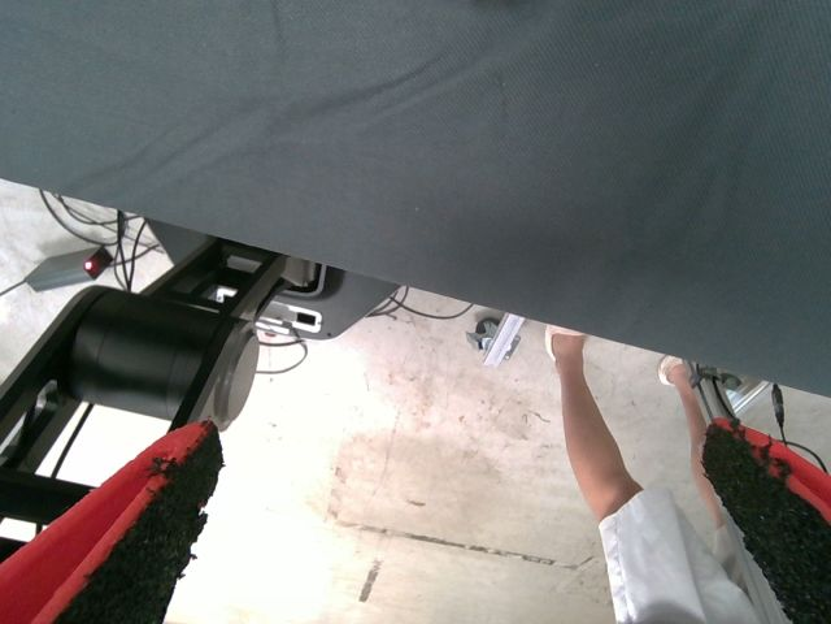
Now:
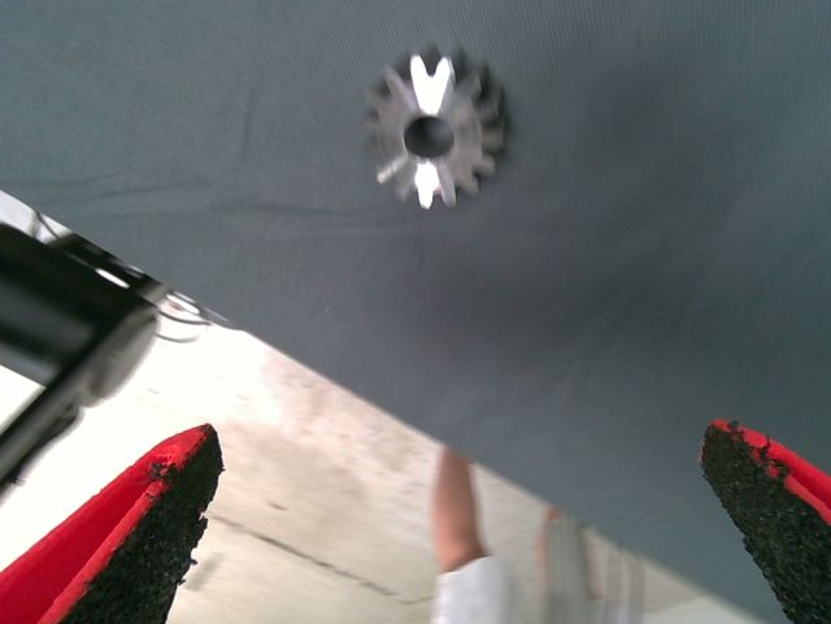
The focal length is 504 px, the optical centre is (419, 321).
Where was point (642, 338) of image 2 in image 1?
[803, 99]
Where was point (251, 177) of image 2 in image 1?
[296, 75]
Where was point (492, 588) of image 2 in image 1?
[662, 521]
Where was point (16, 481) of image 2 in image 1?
hidden
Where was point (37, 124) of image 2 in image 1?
[80, 106]
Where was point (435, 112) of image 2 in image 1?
out of view
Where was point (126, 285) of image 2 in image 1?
[219, 311]
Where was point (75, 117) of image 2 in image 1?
[111, 81]
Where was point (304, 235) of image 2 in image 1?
[370, 124]
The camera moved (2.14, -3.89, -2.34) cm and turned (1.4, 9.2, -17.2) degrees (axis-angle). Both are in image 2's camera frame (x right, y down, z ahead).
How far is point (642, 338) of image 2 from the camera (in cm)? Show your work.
Match in image 1: (803, 99)
Lens distortion: small
Corrected for the turn = (803, 99) rotated by (-1.4, -9.2, 17.2) degrees = (726, 234)
Disparity in y = 234 − 338 = -104 px
Pixels from centre = 234 − 321 = -87 px
Depth = (focal length × move down − pixels from centre × move ahead) ÷ disparity = (504 × (-3.89) − (-87) × (-2.34)) ÷ (-104) = (-1960.56 − 203.58) ÷ (-104) = -2164.14 ÷ (-104) = 20.8 cm
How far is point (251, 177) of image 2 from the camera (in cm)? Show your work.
Match in image 1: (296, 75)
Lens distortion: small
Corrected for the turn = (296, 75) rotated by (-1.4, -9.2, 17.2) degrees = (290, 42)
Disparity in y = 42 − 177 = -135 px
Pixels from centre = 42 − 321 = -279 px
Depth = (focal length × move down − pixels from centre × move ahead) ÷ disparity = (504 × (-3.89) − (-279) × (-2.34)) ÷ (-135) = (-1960.56 − 652.86) ÷ (-135) = -2613.42 ÷ (-135) = 19.4 cm
